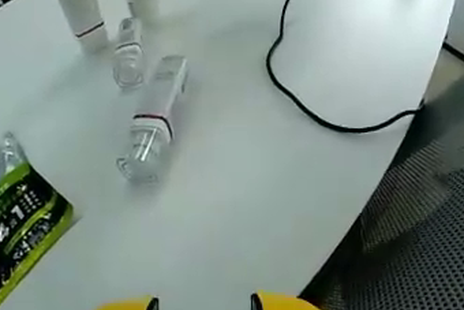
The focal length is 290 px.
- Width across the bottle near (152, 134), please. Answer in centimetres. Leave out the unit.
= 3.0
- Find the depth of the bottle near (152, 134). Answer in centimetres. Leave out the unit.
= 20.1
